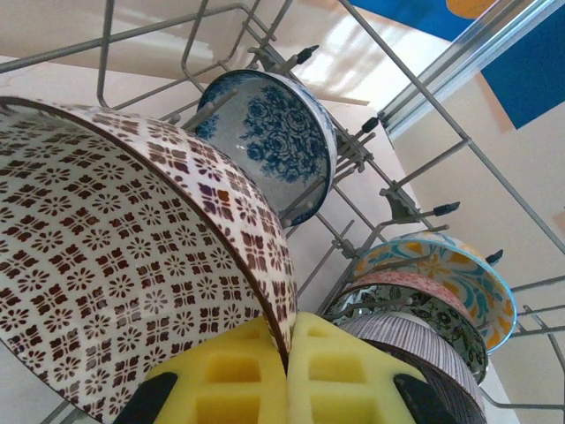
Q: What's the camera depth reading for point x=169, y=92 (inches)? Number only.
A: 12.9
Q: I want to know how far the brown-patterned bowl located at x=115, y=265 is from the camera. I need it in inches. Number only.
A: 5.6
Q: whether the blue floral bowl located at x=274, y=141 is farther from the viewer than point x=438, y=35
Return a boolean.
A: false
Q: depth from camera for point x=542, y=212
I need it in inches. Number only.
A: 16.5
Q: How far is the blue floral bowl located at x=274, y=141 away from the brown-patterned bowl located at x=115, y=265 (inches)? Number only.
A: 7.0
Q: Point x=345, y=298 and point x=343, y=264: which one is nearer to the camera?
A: point x=345, y=298
